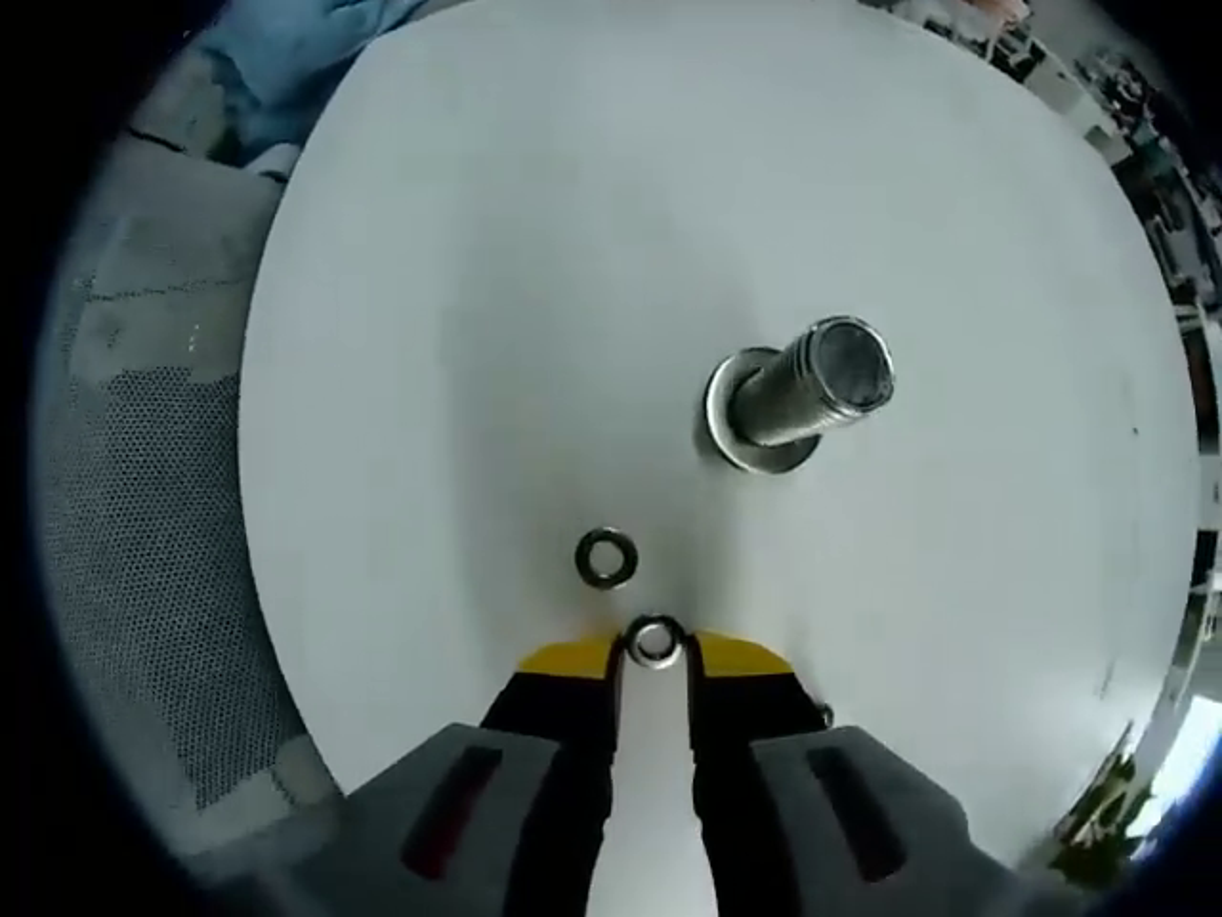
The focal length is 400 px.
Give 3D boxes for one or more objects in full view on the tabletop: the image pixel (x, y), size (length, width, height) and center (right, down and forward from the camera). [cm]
1. metal bolt: [837, 373], [2.1, 1.8, 6.5], [4.1, -1.3, 9.0] cm

